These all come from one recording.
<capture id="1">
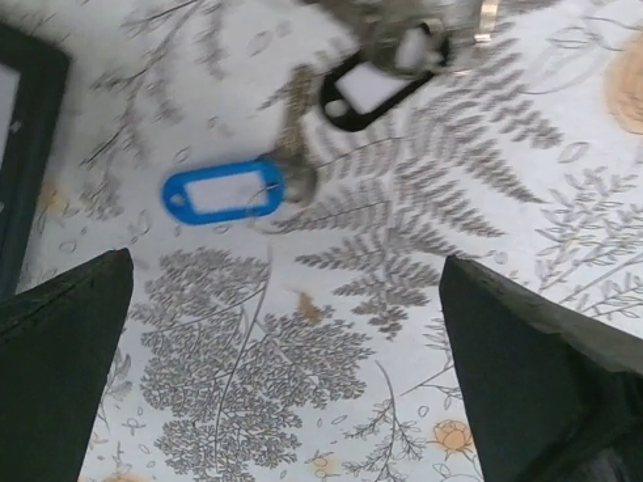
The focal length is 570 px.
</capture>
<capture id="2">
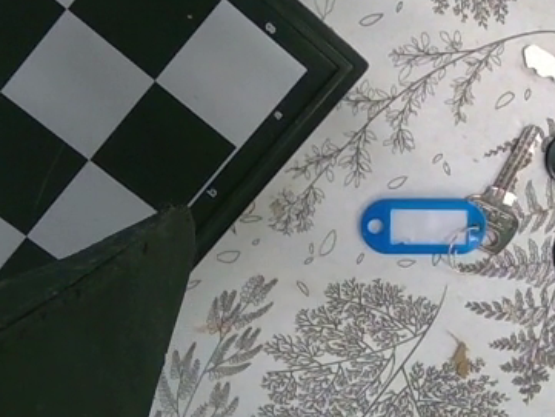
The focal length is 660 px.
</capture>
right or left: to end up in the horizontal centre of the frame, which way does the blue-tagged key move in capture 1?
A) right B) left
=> A
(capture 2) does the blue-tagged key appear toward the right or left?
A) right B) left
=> A
